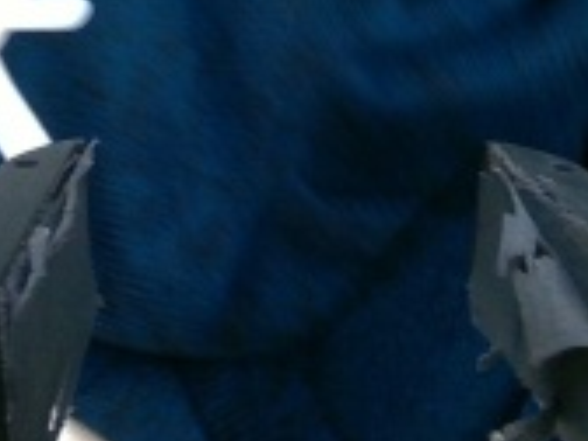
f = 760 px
camera depth of the spot at pixel column 103, row 243 (centimeters) = 16.3
distance from camera to the navy cloth at column 386, row 5 (centimeters) = 18.0
lens-to-spot at pixel column 561, row 187 distance (centimeters) = 9.3
farther object (the spot at pixel column 526, row 358 | the spot at pixel column 253, row 393) = spot at pixel column 253, row 393
